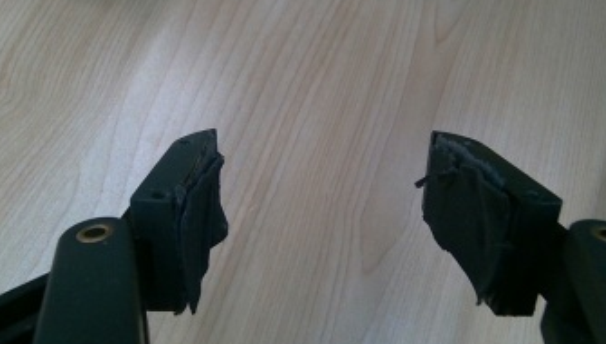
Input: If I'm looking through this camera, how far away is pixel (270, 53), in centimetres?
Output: About 18.9 cm from the camera.
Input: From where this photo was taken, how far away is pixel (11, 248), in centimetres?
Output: 14.7 cm.
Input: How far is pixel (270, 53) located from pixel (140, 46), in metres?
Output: Estimated: 0.061 m.
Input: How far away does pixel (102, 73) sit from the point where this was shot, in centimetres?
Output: Roughly 16.9 cm from the viewpoint.
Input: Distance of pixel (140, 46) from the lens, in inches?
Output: It's roughly 6.9 in from the lens.
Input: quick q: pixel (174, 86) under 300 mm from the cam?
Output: yes
